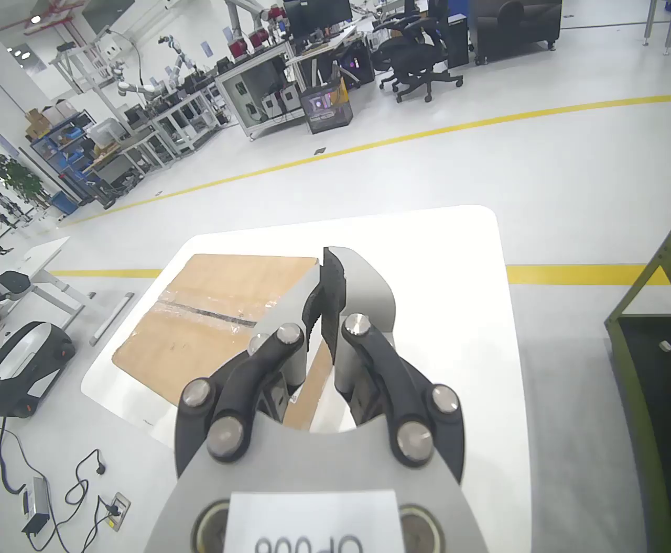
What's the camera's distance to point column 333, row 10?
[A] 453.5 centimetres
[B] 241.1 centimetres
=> B
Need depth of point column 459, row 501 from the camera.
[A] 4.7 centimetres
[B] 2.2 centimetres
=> A
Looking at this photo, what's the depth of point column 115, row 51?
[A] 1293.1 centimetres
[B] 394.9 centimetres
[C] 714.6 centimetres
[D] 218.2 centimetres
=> B
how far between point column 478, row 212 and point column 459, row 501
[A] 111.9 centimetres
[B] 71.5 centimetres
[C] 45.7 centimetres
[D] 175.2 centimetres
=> C
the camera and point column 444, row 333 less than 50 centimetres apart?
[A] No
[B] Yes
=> B
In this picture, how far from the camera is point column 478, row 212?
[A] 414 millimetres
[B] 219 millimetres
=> A
